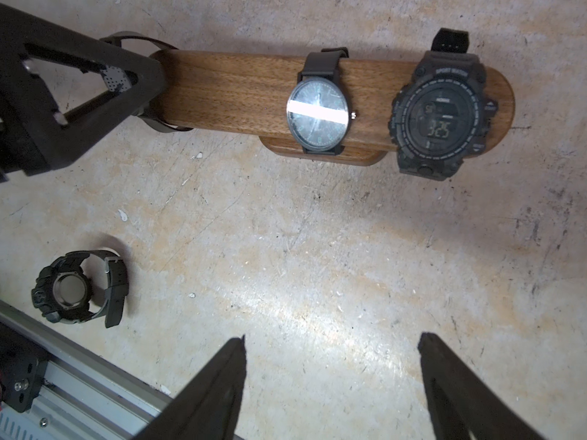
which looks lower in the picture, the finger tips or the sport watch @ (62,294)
The finger tips

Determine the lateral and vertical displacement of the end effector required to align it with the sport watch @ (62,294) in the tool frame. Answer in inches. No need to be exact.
11 inches left and 4 inches down

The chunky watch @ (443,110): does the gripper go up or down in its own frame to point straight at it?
Up

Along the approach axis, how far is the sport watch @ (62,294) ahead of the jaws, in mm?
Around 131 millimeters

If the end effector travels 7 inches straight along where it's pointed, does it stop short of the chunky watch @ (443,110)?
No

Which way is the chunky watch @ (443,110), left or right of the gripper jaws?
Right

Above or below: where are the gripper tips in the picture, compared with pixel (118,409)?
Above

